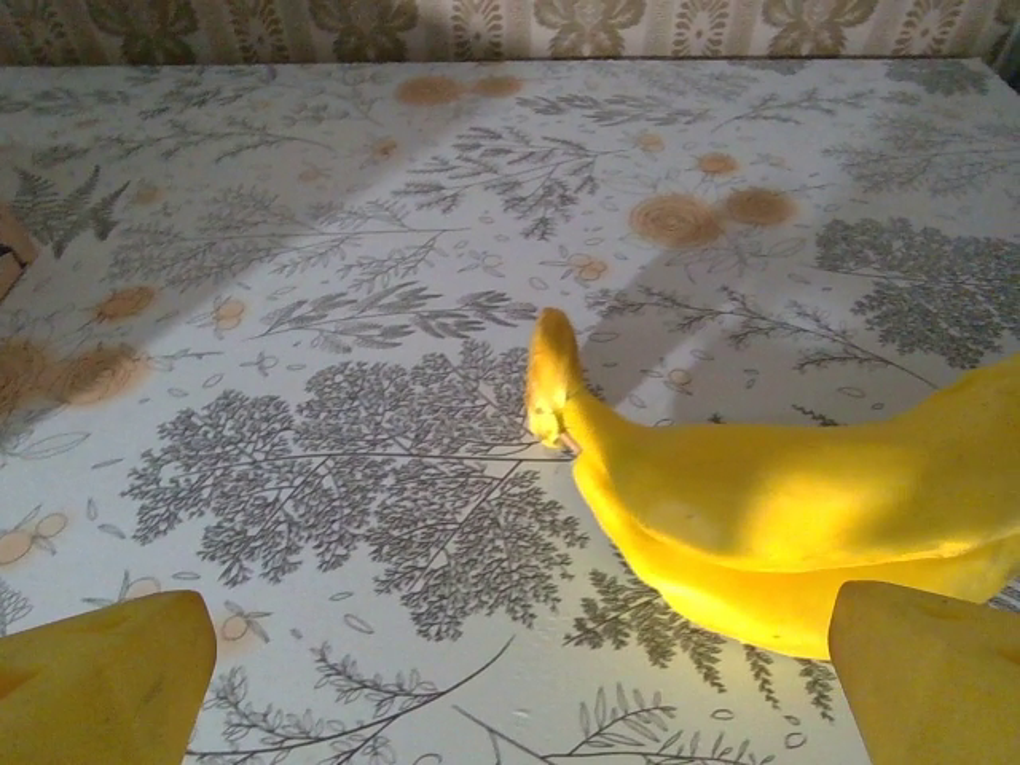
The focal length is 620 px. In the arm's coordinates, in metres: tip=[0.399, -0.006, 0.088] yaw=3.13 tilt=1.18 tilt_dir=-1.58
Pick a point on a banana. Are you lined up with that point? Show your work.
Banana: pixel (749, 510)
Where the gripper would land if it went straight down: (528, 740)
Offset right in the picture: about 0.049 m
Offset up in the picture: about 0.032 m
Picture right, in the arm's axes = (cos(yaw), sin(yaw)) = (cos(3.13), sin(3.13)) = (-1.000, 0.012)
Picture up, in the arm's axes = (-sin(yaw), cos(yaw)) = (-0.012, -1.000)
Move = offset right * picture right + offset up * picture up = 0.049 * (-1.000, 0.012) + 0.032 * (-0.012, -1.000) = (-0.049, -0.031) m
Goal = tip + move = (0.399, -0.006) + (-0.049, -0.031) = (0.350, -0.037) m
Distance to move = sqrt((-0.049)^2 + (-0.031)^2) = 0.058 m
Lined up (within 0.02 m)? 0.058 >= 0.02, so no
